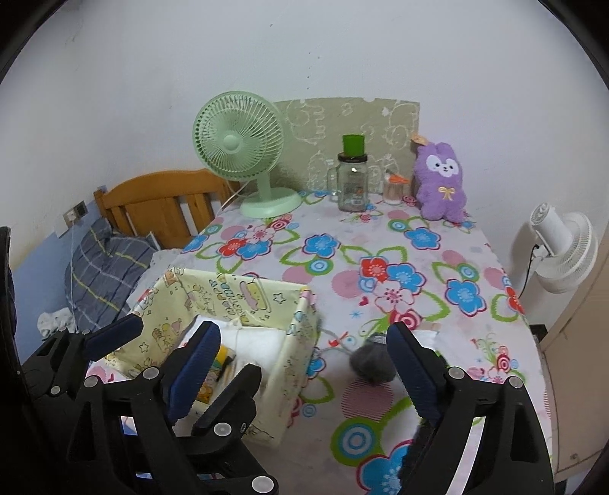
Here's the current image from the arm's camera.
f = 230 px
[request] Find the depth of pixel (340, 415).
Options: 72 cm | 39 cm | 132 cm | 21 cm
[reply] 21 cm
[request] Tell me how far it is between pixel (152, 172) and pixel (412, 171).
Options: 52 cm | 96 cm | 179 cm | 28 cm
[reply] 96 cm
[request] Need depth of pixel (278, 101) from the camera.
Options: 98 cm | 55 cm
[reply] 55 cm
[request] Range to pixel (385, 441)?
Options: 47 cm | 29 cm | 18 cm
[reply] 18 cm
[request] How far into the scene is pixel (412, 171), counting from the camera?
Options: 59 cm | 34 cm
[reply] 59 cm
[request] what is distance between pixel (340, 415) and pixel (213, 283)
Options: 21 cm | 12 cm | 7 cm
[reply] 21 cm
[request] What distance separates pixel (152, 172) from the camera?
Options: 22 cm | 42 cm | 78 cm
[reply] 78 cm
[request] Depth reading at pixel (213, 283)?
Options: 27 cm | 58 cm | 12 cm | 125 cm
[reply] 27 cm
